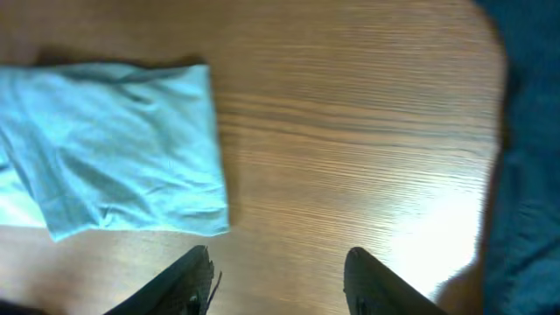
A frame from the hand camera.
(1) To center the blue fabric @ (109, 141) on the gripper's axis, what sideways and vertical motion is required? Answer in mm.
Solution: 159 mm to the left; 26 mm down
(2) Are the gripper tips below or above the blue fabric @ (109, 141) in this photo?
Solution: below
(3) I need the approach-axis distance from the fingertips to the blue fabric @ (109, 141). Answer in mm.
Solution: 175 mm
